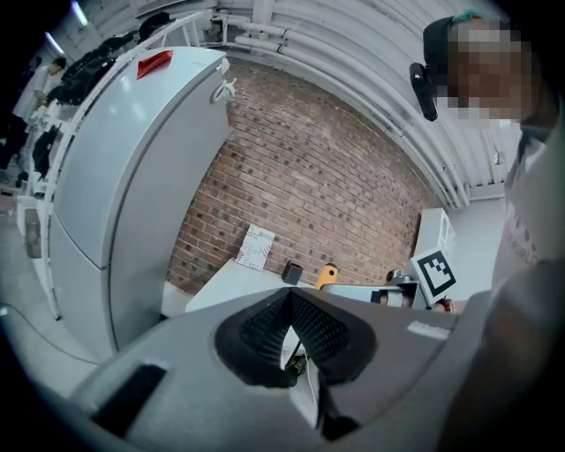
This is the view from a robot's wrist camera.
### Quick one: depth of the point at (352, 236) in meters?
It's roughly 1.023 meters from the lens.

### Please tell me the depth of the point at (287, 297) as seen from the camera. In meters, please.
0.100 meters or so.

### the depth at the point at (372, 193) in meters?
Roughly 1.080 meters.

